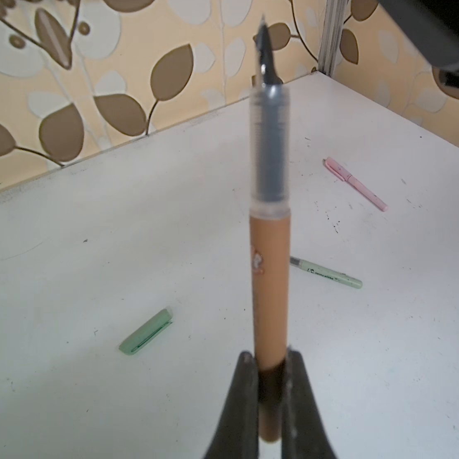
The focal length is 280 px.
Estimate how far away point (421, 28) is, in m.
0.076
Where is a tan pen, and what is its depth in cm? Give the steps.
Pixel: (269, 212)
Edge pixels: (250, 230), (289, 230)
Apparent size = 289 - 250 = 39 px
Real size ~ 1.1 cm
Depth = focal length * real size / apparent size = 280 * 1.1 / 39 = 7.9 cm
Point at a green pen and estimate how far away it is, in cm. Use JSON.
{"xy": [300, 263], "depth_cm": 37.4}
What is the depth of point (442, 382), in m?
0.291
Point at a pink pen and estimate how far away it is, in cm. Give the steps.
Pixel: (330, 163)
Edge pixels: (325, 159), (385, 210)
Apparent size = sqrt((385 - 325)**2 + (210 - 159)**2) = 79 px
Real size ~ 13.6 cm
Depth = focal length * real size / apparent size = 280 * 13.6 / 79 = 48.2 cm
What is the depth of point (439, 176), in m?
0.493
